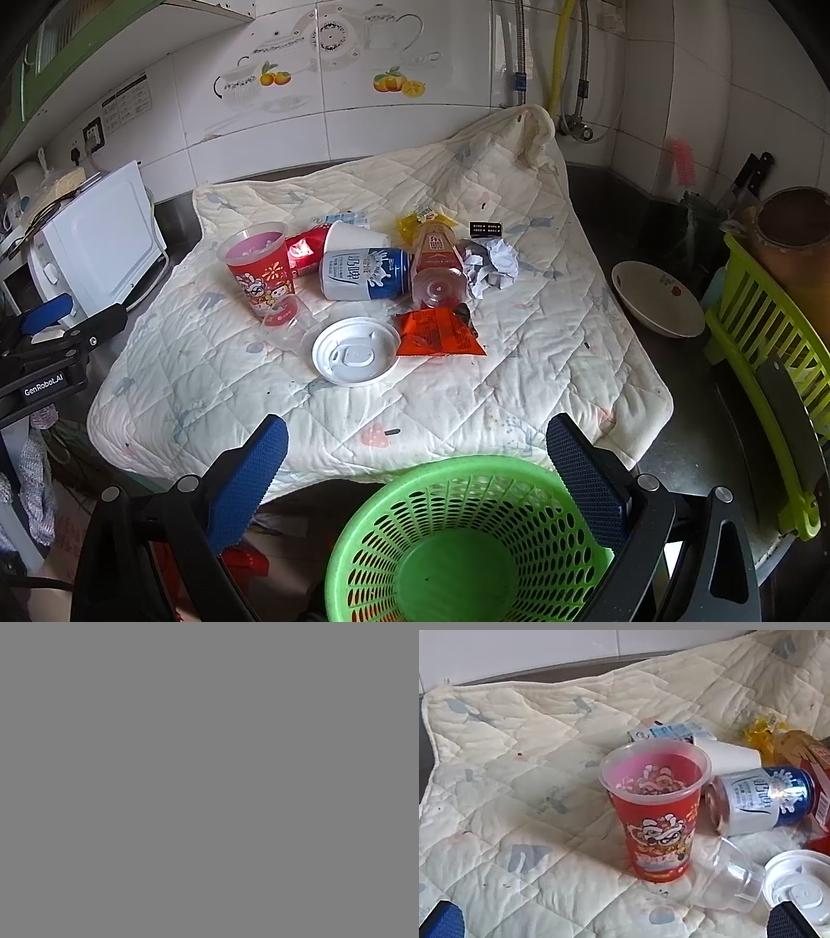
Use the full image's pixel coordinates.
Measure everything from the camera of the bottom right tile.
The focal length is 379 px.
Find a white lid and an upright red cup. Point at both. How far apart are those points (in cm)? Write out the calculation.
White lid: pixel (806, 887), depth ≈ 31.9 cm
Upright red cup: pixel (656, 814), depth ≈ 28.9 cm
Offset in the image plane ≈ 16.6 cm
Depth offset = 31.9 - 28.9 = 3.0 cm
Straight-line distance = √(offset in the image plane² + depth offset²) = √(16.6² + 3.0²) = 16.9 cm
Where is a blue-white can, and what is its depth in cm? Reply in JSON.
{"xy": [763, 799], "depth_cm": 35.8}
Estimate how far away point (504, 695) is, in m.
0.54
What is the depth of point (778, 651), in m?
0.54
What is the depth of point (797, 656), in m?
0.51
